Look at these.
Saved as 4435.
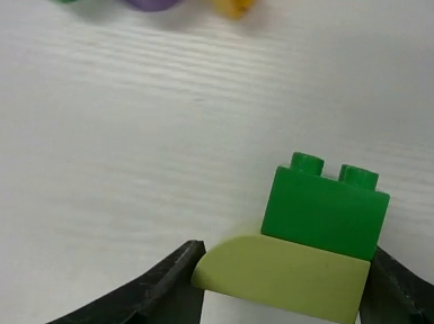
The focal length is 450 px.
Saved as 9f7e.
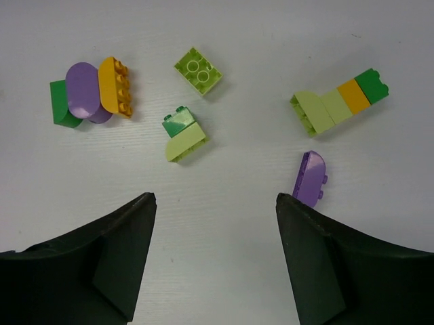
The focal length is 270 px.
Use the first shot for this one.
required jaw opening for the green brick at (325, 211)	19 mm.
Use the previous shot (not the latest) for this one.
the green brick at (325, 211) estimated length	32 mm.
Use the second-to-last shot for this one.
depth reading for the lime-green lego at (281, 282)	123 mm.
